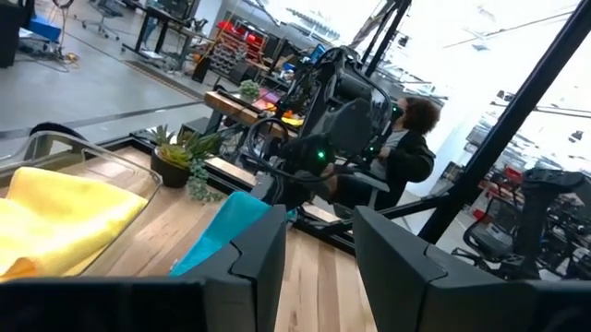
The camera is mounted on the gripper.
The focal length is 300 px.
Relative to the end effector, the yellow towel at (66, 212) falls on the left.
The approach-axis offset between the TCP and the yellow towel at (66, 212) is 20 cm.
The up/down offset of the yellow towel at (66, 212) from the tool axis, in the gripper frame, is 11 cm down.
